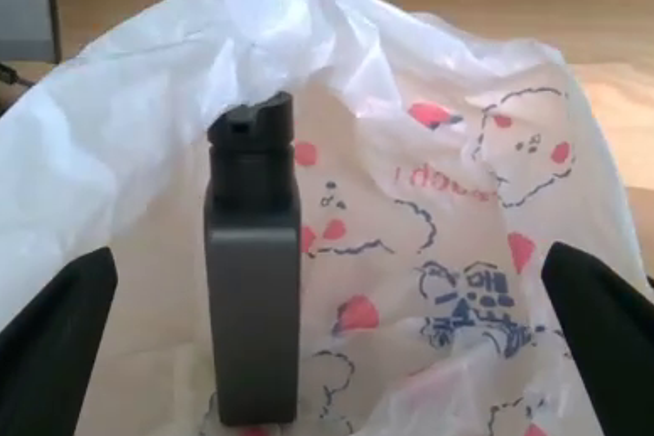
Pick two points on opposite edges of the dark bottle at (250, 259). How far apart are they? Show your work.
Real size ≈ 3.3 cm
Endpoints: (206, 259), (299, 259)
Apparent size = 299 - 206 = 93 px
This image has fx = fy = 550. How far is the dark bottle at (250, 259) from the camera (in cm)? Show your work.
Depth = focal length · real size / apparent size = 550 · 3.3 / 93 = 19.5 cm
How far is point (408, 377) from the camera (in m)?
0.234
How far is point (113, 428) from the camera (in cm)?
22.8
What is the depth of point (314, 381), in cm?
25.9
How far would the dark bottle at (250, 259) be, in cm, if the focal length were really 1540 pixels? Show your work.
Depth = focal length · real size / apparent size = 1540 · 3.3 / 93 = 54.6 cm
